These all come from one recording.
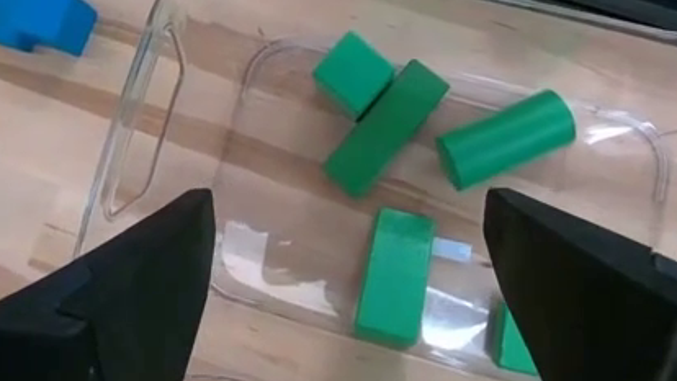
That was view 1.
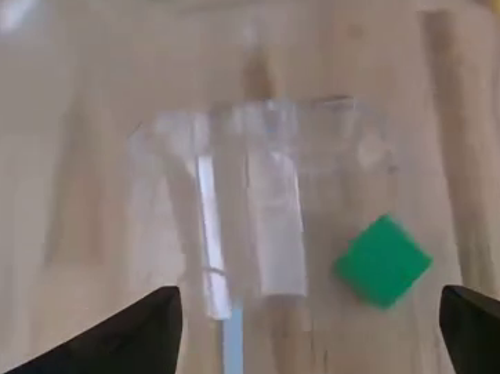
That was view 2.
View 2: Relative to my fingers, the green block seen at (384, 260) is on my right.
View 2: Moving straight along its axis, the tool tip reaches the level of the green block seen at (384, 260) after 0.078 m.
